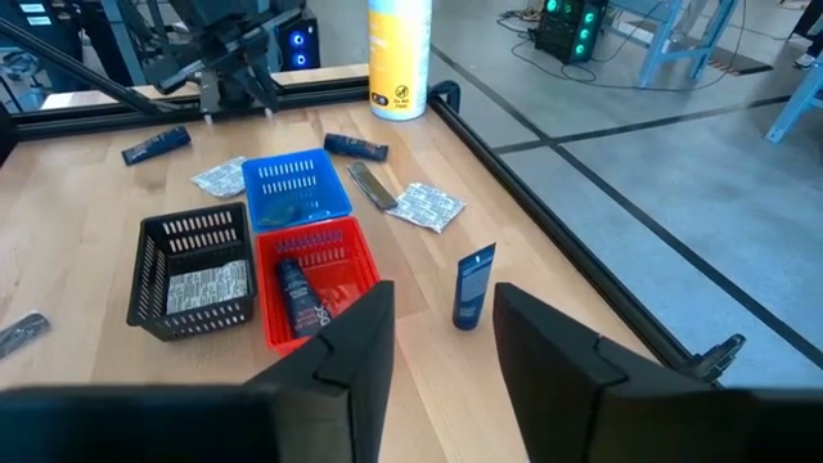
> Guess how far the upright navy tube seen at column 475, row 286 is from the lens. Give it in mm.
403 mm.
> Does the upright navy tube seen at column 475, row 286 appear on the left or right relative to the tool tip?
Right.
